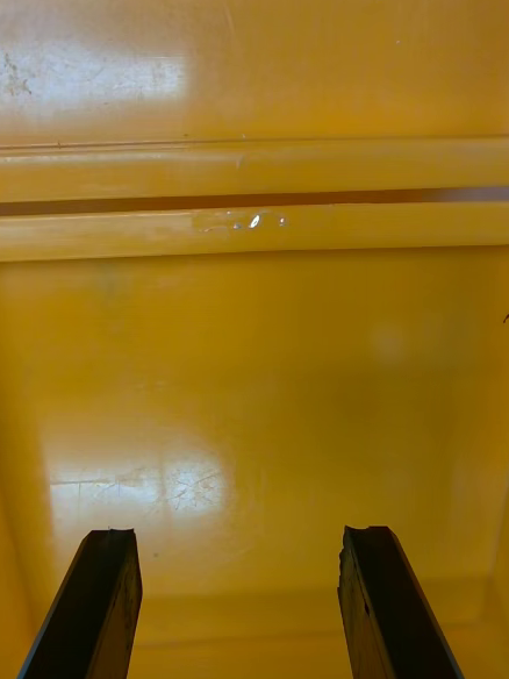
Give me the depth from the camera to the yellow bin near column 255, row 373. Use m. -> around 0.241m
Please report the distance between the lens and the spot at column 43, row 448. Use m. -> around 0.248m
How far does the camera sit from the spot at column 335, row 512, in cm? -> around 27.6cm
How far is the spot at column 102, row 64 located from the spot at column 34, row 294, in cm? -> around 10.8cm
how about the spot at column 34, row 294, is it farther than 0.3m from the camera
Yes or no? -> no
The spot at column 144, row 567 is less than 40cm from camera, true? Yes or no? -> yes
